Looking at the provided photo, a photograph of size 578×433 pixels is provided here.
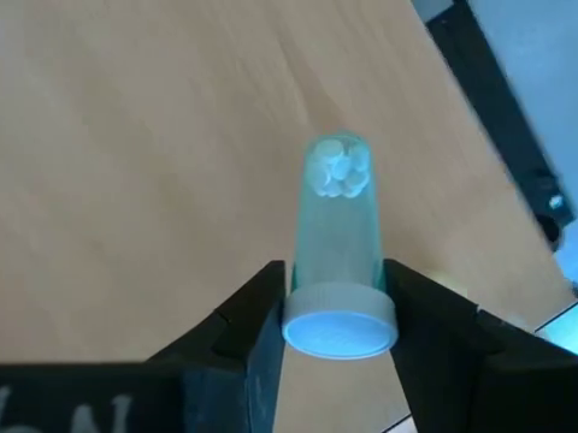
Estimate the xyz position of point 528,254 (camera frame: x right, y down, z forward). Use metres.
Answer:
(0.104, 0.017, 0.169)

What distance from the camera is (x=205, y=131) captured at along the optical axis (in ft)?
0.50

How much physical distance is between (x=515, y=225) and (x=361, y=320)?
0.388 ft

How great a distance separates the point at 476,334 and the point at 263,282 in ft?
0.15

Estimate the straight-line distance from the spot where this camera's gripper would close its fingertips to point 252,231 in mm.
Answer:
60

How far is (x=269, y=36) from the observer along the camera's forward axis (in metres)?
0.15

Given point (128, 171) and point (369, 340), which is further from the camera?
point (128, 171)

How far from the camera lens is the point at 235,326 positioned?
69 mm

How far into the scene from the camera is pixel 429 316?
7.5 cm

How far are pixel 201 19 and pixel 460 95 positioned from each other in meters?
0.10

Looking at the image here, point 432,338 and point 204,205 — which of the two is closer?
point 432,338

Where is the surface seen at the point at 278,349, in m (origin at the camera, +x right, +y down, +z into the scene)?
(-0.002, 0.031, 0.091)

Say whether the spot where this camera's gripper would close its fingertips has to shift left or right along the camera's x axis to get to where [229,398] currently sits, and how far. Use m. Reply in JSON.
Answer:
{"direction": "left", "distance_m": 0.019}

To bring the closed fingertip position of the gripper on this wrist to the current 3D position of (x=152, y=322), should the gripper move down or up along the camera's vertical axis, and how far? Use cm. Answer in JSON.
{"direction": "down", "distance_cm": 2.7}

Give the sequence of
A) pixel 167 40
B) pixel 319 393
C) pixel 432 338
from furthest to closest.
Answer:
1. pixel 319 393
2. pixel 167 40
3. pixel 432 338

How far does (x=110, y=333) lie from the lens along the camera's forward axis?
0.544 ft

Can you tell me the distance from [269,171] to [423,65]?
0.07 meters

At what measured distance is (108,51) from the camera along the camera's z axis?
146mm

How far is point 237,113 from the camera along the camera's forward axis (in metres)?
0.15

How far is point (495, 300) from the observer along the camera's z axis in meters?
0.17

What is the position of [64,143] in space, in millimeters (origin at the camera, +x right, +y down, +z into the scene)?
(-87, -28, 151)

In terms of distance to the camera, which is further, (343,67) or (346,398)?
(346,398)

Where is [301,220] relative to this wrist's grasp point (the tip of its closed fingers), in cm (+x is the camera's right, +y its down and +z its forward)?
(-0.8, -1.7, 0.0)

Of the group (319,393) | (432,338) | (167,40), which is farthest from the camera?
(319,393)

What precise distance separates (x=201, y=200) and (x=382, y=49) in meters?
0.09

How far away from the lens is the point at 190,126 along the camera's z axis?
0.15 m
